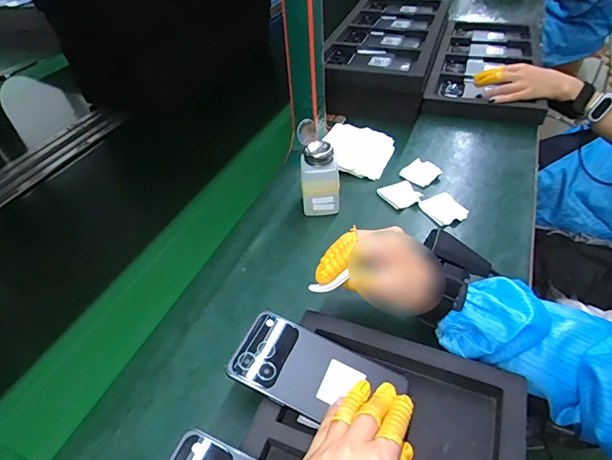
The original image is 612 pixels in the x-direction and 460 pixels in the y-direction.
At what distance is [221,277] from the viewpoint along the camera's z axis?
52.3cm

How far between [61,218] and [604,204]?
4.378 feet

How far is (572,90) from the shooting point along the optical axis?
69.8 centimetres

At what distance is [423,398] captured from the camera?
1.270 feet

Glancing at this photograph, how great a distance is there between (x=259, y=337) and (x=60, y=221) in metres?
1.022

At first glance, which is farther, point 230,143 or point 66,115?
point 66,115

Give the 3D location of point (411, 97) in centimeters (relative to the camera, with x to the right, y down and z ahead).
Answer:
(18.7, -23.6, 73.0)

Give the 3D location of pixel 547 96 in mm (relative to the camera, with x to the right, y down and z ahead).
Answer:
(422, -233, 716)

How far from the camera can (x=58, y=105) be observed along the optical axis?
4.319 ft

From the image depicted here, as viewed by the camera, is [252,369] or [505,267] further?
[505,267]

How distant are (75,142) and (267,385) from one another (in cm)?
66.4

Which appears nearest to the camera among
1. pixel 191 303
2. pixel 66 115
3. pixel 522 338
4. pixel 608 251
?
pixel 522 338

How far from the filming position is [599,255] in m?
0.707

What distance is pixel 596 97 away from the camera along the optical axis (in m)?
0.686

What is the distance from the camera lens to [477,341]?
0.392m

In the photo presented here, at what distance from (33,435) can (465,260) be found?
1.529 ft

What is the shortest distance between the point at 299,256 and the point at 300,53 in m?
0.295

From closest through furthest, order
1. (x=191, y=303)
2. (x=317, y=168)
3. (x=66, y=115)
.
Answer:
(x=191, y=303) < (x=317, y=168) < (x=66, y=115)

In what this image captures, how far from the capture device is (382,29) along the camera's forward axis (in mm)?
907

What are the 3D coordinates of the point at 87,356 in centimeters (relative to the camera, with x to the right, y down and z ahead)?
(-24.3, 14.0, 45.6)

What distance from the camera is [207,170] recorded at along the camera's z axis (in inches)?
33.55

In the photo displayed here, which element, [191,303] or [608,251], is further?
[608,251]

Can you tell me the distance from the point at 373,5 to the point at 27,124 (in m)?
1.100
